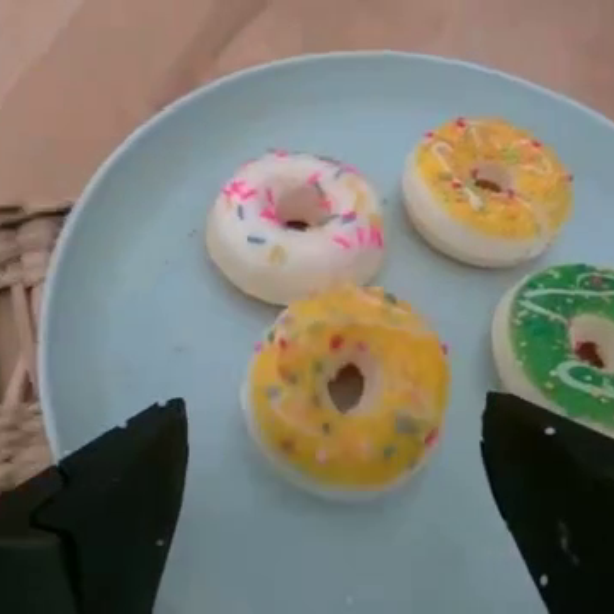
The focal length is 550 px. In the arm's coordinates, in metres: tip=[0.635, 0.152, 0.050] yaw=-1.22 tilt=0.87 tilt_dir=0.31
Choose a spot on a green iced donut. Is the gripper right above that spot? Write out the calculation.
Green iced donut: at (597, 348)
Going straight down, the gripper lands at: (330, 409)
Offset right in the image ≈ 0.062 m
Offset up in the image ≈ 0.016 m
Image right, in the arm's axes = (cos(yaw), sin(yaw)) = (cos(-1.22), sin(-1.22)) = (0.344, -0.939)
Image up, in the arm's axes = (-sin(yaw), cos(yaw)) = (0.939, 0.344)
Move = offset right · image right + offset up · image up = 0.062 · (0.344, -0.939) + 0.016 · (0.939, 0.344) = (0.036, -0.053) m
Target = tip + move = (0.635, 0.152) + (0.036, -0.053) = (0.671, 0.099) m
Distance to move = √(0.036² + (-0.053)²) = 0.064 m
Lined up (within 0.02 m)? 0.064 ≥ 0.02, so no
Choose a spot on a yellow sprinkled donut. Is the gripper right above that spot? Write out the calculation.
Yellow sprinkled donut: at (347, 384)
Going straight down, the gripper lands at: (330, 409)
Offset right in the image ≈ 0.005 m
Offset up in the image ≈ 0.007 m
Image right, in the arm's axes = (cos(yaw), sin(yaw)) = (cos(-1.22), sin(-1.22)) = (0.344, -0.939)
Image up, in the arm's axes = (-sin(yaw), cos(yaw)) = (0.939, 0.344)
Move = offset right · image right + offset up · image up = 0.005 · (0.344, -0.939) + 0.007 · (0.939, 0.344) = (0.008, -0.002) m
Target = tip + move = (0.635, 0.152) + (0.008, -0.002) = (0.643, 0.150) m
Distance to move = √(0.008² + (-0.002)²) = 0.008 m
Lined up (within 0.02 m)? 0.008 < 0.02, so yes
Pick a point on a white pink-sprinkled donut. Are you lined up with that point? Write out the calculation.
White pink-sprinkled donut: at (295, 222)
Going straight down, the gripper lands at: (330, 409)
Offset right in the image ≈ -0.006 m
Offset up in the image ≈ 0.048 m
Image right, in the arm's axes = (cos(yaw), sin(yaw)) = (cos(-1.22), sin(-1.22)) = (0.344, -0.939)
Image up, in the arm's axes = (-sin(yaw), cos(yaw)) = (0.939, 0.344)
Move = offset right · image right + offset up · image up = -0.006 · (0.344, -0.939) + 0.048 · (0.939, 0.344) = (0.043, 0.022) m
Target = tip + move = (0.635, 0.152) + (0.043, 0.022) = (0.678, 0.174) m
Distance to move = √(0.043² + 0.022²) = 0.048 m
Lined up (within 0.02 m)? 0.048 ≥ 0.02, so no
